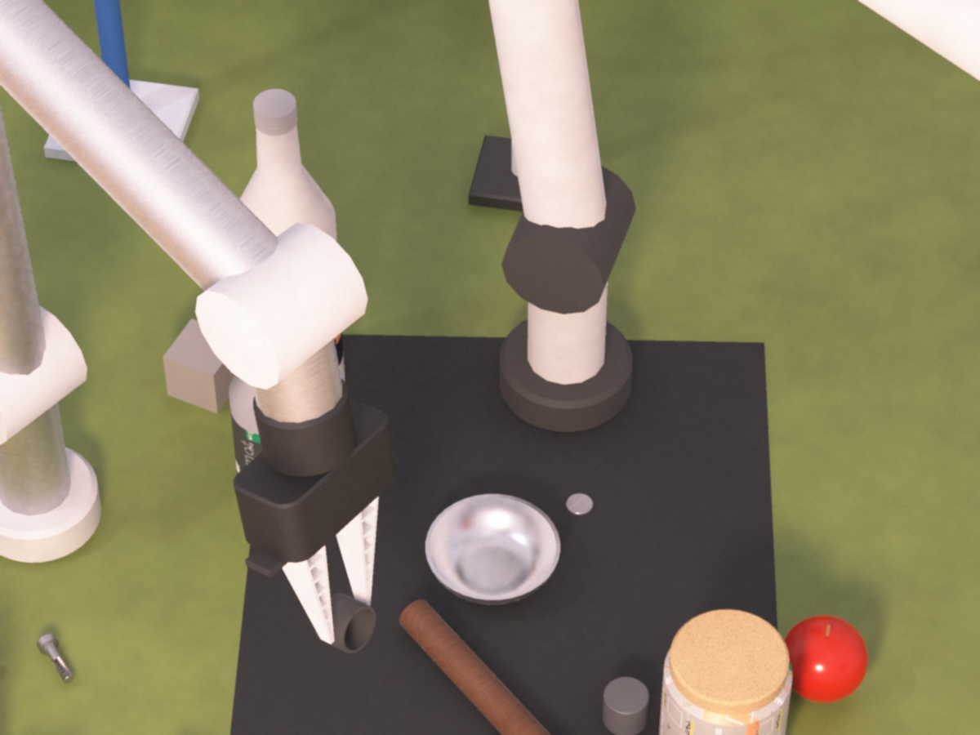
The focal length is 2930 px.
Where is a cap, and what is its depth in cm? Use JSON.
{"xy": [350, 622], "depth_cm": 195.3}
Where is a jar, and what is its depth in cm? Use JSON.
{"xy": [726, 677], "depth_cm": 197.2}
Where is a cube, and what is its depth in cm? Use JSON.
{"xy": [196, 371], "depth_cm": 223.8}
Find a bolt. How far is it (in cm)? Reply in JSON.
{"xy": [51, 649], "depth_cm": 210.1}
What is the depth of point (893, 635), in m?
2.123
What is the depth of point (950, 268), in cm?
236.8
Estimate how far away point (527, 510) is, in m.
2.168
